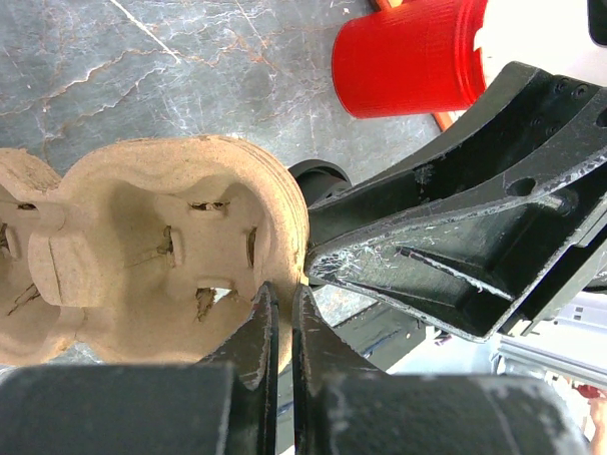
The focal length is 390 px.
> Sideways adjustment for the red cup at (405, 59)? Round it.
Estimate: 10 cm right.
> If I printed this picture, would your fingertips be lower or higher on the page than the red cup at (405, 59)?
The fingertips are lower in the picture.
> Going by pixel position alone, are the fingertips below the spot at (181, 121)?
Yes.
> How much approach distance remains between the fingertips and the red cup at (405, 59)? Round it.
27 cm forward.
